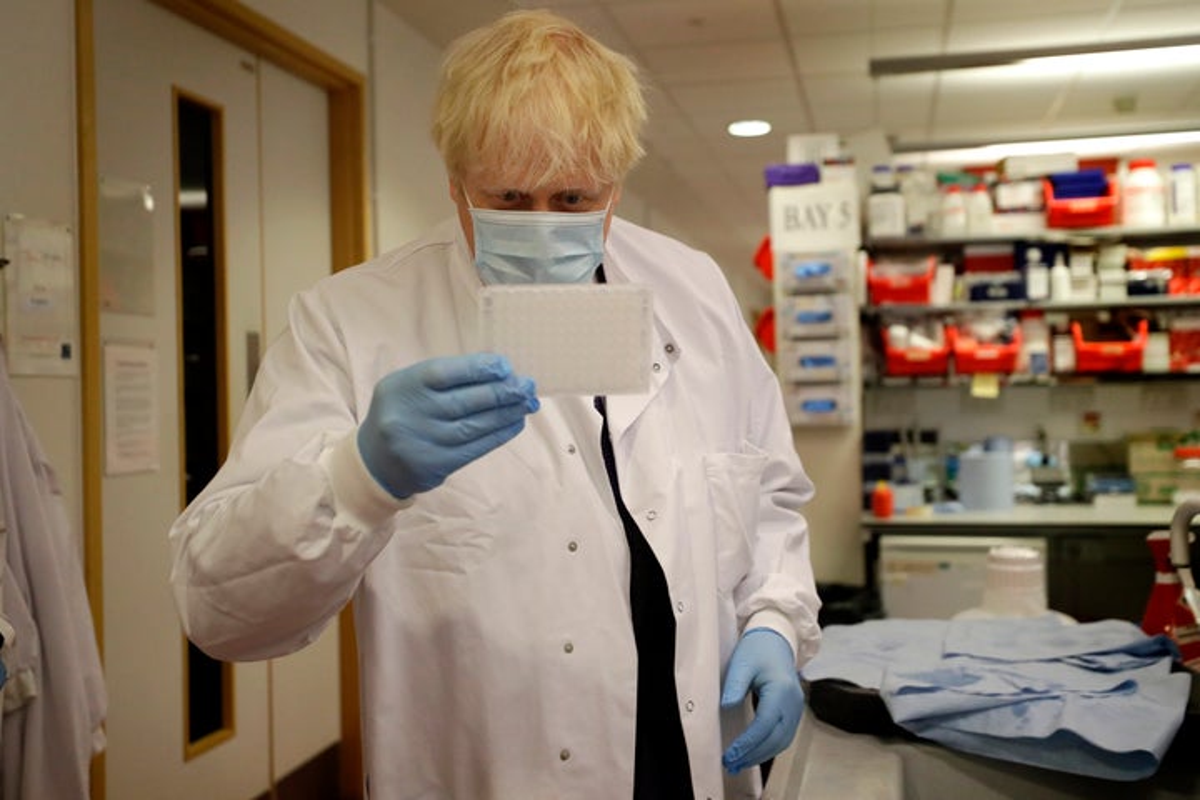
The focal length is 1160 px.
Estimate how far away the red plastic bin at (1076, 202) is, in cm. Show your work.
Edges: (1043, 198), (1117, 198)
True size ≈ 28.9 cm
Size in pixels = 1117 - 1043 = 74 px
Depth = focal length * true size / size in pixels = 1160 * 28.9 / 74 = 453.0 cm
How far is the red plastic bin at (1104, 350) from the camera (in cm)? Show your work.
Edges: (1071, 337), (1148, 337)
True size ≈ 30.5 cm
Size in pixels = 1148 - 1071 = 77 px
Depth = focal length * true size / size in pixels = 1160 * 30.5 / 77 = 459.5 cm
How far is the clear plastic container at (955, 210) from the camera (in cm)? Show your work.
Edges: (954, 184), (954, 237)
True size ≈ 21.1 cm
Size in pixels = 237 - 184 = 53 px
Depth = focal length * true size / size in pixels = 1160 * 21.1 / 53 = 461.8 cm
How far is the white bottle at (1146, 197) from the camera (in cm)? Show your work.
Edges: (1141, 158), (1144, 227)
True size ≈ 27.3 cm
Size in pixels = sqrt((1144 - 1141)^2 + (227 - 158)^2) = 69 px
Depth = focal length * true size / size in pixels = 1160 * 27.3 / 69 = 459.0 cm
